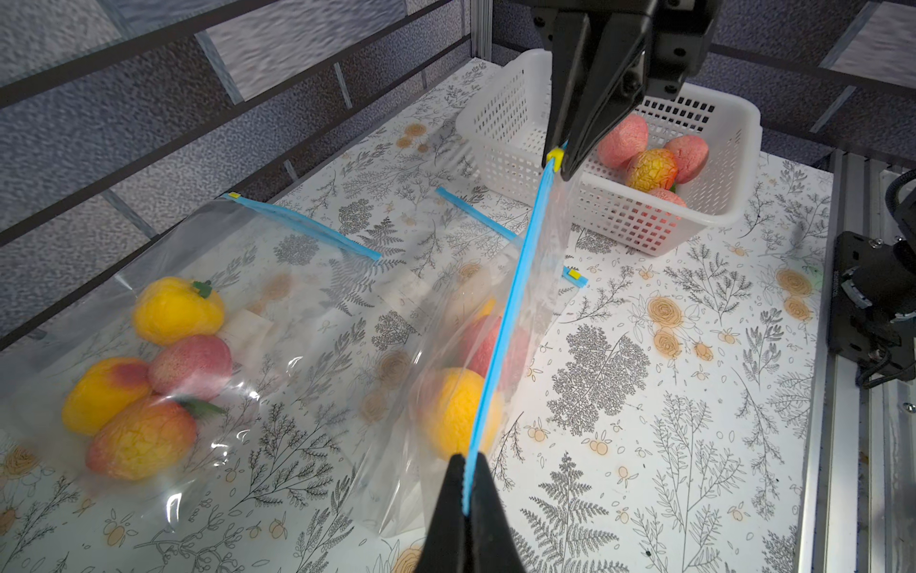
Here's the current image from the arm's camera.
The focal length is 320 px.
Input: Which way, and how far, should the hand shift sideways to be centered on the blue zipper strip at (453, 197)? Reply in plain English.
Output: Looks like 0.014 m to the left.
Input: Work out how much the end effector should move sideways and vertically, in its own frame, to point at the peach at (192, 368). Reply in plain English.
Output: The gripper should go 0.253 m to the left and 0.113 m down.
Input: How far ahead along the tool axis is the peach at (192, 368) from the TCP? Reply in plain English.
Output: Approx. 0.172 m.
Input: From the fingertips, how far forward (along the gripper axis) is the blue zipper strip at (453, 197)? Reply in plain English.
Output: 0.439 m in the pointing direction.
